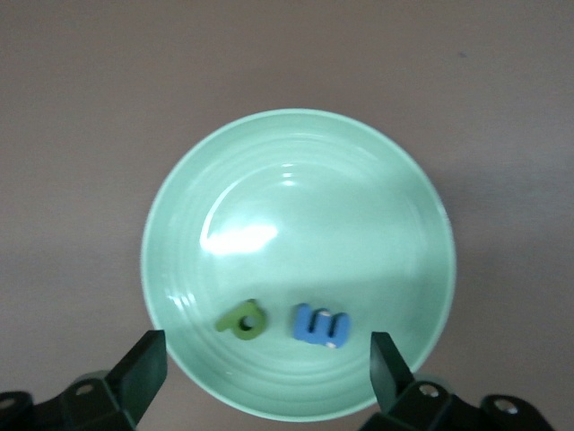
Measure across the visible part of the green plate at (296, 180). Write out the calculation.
True size ≈ 19.9 cm
Edges: (173, 358), (422, 170)
Size in the image = √((422 − 173)² + (358 − 170)²) = 312 px
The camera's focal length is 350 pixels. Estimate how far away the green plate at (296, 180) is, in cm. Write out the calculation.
Depth = focal length × true size ÷ size in the image = 350 × 19.9 ÷ 312 = 22.3 cm
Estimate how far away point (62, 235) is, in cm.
26.3
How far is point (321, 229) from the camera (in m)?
0.243
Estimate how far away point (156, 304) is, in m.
0.231
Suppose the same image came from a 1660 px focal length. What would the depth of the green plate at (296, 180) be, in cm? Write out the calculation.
Depth = focal length × true size ÷ size in the image = 1660 × 19.9 ÷ 312 = 105.9 cm
